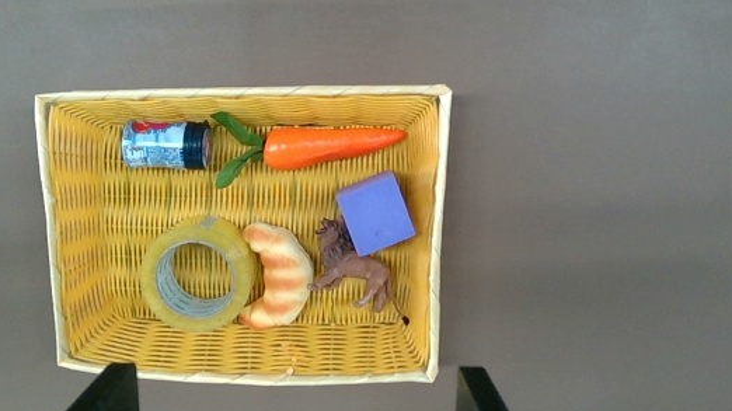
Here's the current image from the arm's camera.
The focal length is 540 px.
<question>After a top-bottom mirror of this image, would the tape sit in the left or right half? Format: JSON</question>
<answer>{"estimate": "left"}</answer>
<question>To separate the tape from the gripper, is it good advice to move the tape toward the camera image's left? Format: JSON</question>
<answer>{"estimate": "yes"}</answer>
